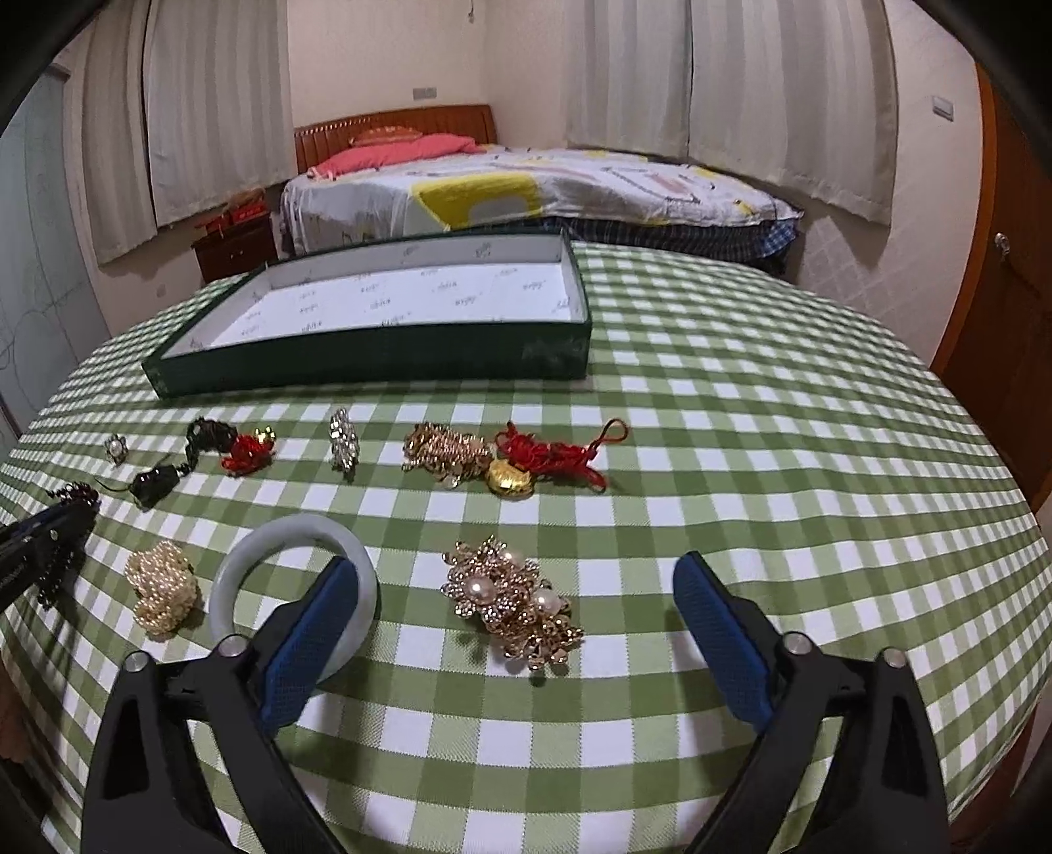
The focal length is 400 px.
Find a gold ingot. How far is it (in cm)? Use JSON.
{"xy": [509, 481], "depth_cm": 15.9}
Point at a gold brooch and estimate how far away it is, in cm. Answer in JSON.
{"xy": [494, 582], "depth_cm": 11.8}
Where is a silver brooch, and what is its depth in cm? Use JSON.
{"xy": [341, 431], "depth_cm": 18.1}
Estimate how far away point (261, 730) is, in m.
0.045
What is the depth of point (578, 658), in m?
0.111
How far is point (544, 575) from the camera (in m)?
0.134
